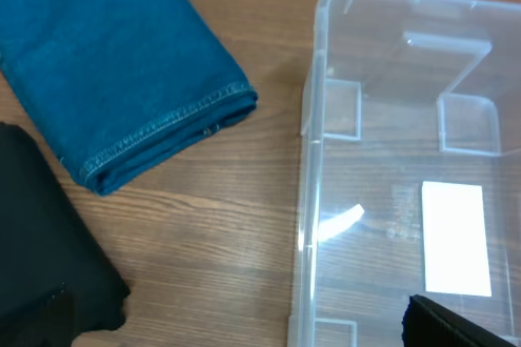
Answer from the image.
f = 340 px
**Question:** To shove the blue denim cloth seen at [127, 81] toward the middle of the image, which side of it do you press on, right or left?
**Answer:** left

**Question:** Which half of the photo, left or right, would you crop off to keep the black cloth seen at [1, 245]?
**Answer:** right

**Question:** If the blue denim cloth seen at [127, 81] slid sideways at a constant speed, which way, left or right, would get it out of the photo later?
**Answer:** right

